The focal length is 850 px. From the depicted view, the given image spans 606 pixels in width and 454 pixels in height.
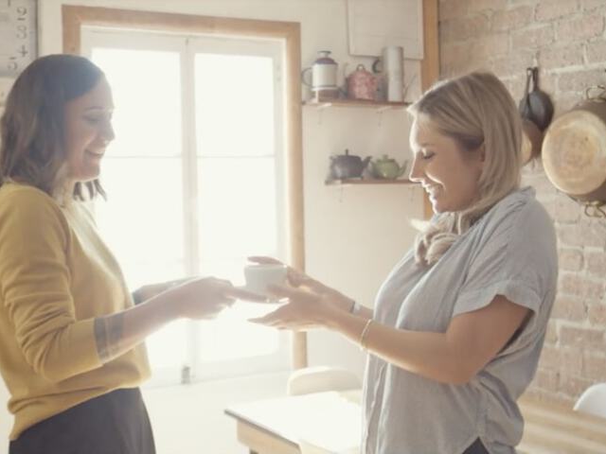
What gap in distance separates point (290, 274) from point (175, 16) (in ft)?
6.36

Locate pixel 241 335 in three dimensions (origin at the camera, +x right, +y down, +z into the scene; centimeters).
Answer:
(-28, 49, 385)

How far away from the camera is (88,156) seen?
1.60m

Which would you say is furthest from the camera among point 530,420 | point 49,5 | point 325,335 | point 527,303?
point 325,335

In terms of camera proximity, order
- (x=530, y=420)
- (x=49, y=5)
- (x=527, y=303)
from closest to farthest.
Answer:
(x=527, y=303), (x=530, y=420), (x=49, y=5)

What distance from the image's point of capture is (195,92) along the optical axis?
3749mm

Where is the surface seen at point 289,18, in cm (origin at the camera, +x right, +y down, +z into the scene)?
(-6, -96, 391)

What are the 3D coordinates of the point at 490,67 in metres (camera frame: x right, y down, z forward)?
(0.87, -0.74, 3.93)

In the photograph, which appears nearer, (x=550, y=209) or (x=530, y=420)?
(x=530, y=420)

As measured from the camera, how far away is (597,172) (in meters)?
3.23

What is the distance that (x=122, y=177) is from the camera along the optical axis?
3.60 metres

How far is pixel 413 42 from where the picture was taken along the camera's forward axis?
423 centimetres

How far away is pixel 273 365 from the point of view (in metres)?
3.94

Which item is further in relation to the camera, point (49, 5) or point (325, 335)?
point (325, 335)

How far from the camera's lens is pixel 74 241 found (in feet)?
4.94

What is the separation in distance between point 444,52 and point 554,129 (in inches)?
38.7

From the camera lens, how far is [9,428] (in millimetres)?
3272

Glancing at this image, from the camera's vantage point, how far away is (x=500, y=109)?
61.1 inches

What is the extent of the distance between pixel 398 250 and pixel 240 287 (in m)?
2.63

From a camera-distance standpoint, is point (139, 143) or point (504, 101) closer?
point (504, 101)

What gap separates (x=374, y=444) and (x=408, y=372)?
0.19 meters

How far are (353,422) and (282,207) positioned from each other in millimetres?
1864

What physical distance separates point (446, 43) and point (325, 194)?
0.99 metres
